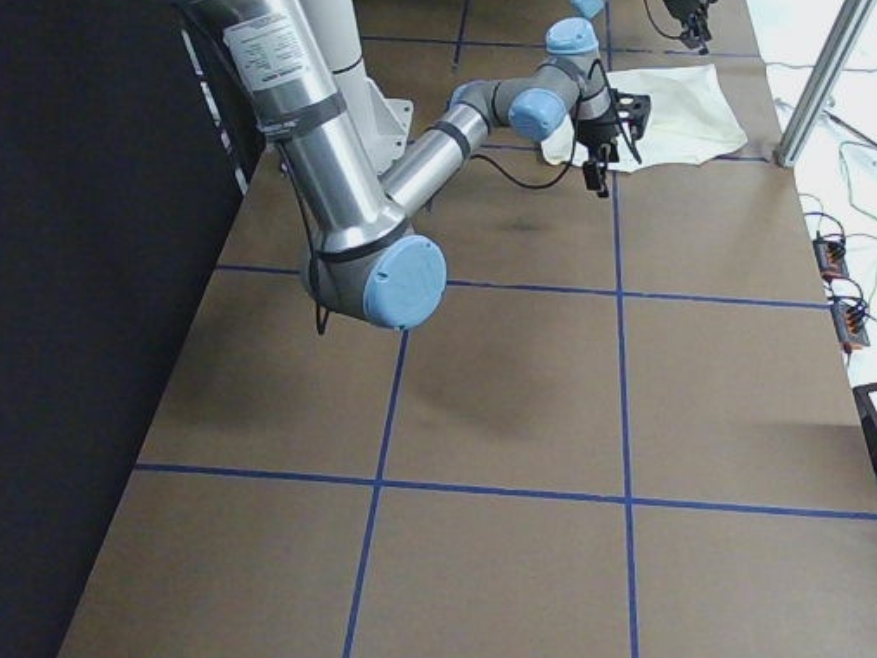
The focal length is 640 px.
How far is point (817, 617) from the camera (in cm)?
91.1
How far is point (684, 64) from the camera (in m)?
1.653
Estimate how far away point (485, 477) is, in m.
1.026
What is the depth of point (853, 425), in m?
1.082
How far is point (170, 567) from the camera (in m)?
0.949
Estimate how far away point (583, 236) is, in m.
1.318
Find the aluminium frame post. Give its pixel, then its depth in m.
(839, 47), 1.190 m
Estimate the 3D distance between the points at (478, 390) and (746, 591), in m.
0.513
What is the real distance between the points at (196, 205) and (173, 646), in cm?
78.4
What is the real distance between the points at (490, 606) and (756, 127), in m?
1.211
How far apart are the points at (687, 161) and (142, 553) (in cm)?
128.0
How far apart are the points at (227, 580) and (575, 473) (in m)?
0.546
